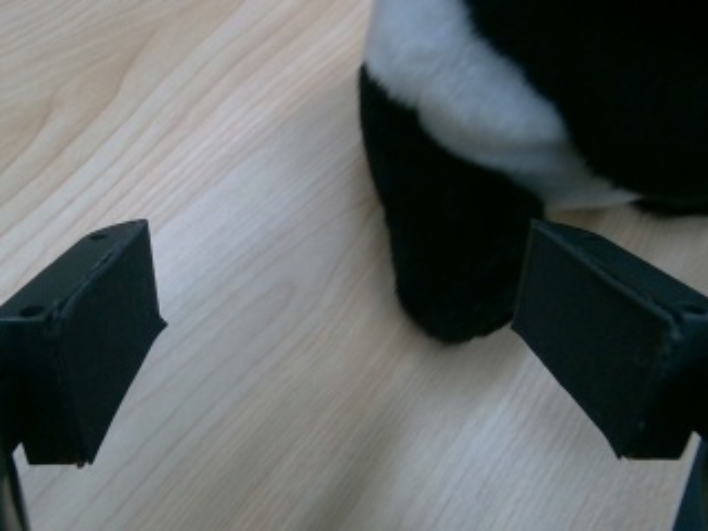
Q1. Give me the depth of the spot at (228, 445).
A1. About 5.2 in.

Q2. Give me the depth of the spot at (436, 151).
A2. About 6.3 in.

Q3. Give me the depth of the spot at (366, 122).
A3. About 7.0 in.

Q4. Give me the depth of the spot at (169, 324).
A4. About 5.7 in.

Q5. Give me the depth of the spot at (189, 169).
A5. About 7.0 in.

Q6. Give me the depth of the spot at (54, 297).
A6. About 2.7 in.

